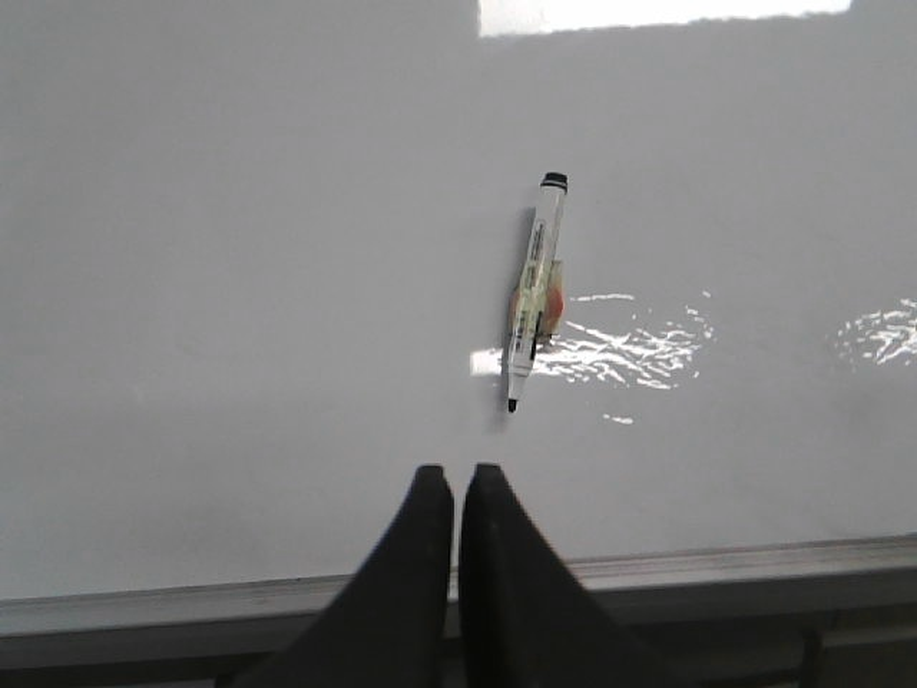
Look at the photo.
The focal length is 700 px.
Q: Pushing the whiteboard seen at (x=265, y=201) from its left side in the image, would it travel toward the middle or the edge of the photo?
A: the middle
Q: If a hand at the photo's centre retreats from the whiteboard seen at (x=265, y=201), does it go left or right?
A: right
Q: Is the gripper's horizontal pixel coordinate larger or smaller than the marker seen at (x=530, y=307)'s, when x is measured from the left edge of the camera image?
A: smaller
